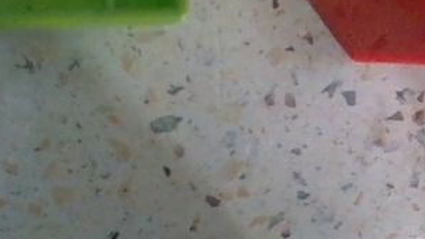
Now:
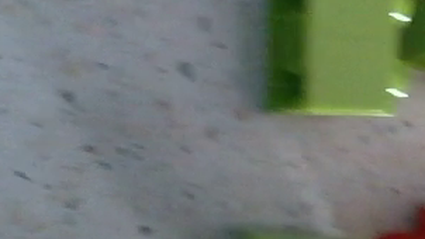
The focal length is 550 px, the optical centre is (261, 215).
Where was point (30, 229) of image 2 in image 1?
out of view
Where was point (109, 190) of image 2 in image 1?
out of view
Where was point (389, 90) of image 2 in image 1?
out of view
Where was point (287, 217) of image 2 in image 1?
out of view
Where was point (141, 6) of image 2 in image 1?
out of view
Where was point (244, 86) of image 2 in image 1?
out of view
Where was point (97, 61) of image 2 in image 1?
out of view
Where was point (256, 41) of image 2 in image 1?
out of view
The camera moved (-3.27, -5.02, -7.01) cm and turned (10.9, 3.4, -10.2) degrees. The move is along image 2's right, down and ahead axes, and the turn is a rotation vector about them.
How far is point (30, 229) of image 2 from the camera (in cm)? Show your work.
In image 1: out of view, so can't triangulate
Estimated depth ≈ 12.7 cm
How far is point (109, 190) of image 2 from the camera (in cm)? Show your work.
In image 1: out of view, so can't triangulate
Estimated depth ≈ 13.0 cm
